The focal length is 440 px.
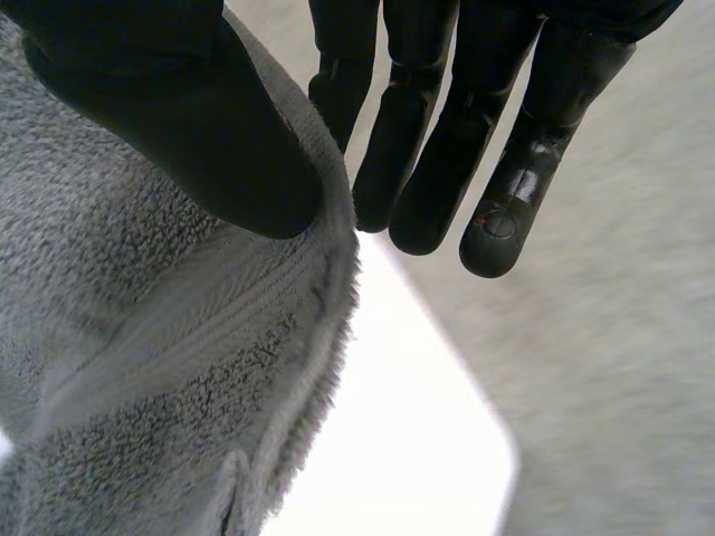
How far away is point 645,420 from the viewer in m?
0.63

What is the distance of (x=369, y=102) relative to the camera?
73.5 cm

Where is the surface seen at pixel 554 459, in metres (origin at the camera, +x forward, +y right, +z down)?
(0.708, 0.326, 0.317)

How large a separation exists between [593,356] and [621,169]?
271 millimetres

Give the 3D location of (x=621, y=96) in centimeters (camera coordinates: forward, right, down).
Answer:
(56.2, 34.5, -21.6)

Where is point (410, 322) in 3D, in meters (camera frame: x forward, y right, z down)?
(0.706, 0.091, 0.093)

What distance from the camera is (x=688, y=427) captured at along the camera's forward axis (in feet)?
1.97

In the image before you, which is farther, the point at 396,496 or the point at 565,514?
the point at 565,514

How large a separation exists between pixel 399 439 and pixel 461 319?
0.27 metres

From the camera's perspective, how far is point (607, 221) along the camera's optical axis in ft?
1.97

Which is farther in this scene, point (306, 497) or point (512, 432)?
point (512, 432)

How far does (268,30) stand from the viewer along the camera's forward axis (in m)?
0.80

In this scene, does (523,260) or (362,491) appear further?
(523,260)

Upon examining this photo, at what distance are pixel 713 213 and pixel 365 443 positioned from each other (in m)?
0.51

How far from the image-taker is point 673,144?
545 mm

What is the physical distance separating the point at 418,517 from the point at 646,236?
0.46m

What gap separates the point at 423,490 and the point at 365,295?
268mm

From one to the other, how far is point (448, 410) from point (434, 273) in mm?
223

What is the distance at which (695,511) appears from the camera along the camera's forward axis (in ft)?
2.02

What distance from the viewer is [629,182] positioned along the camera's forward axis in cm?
57.6

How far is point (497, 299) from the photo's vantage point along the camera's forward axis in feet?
2.30
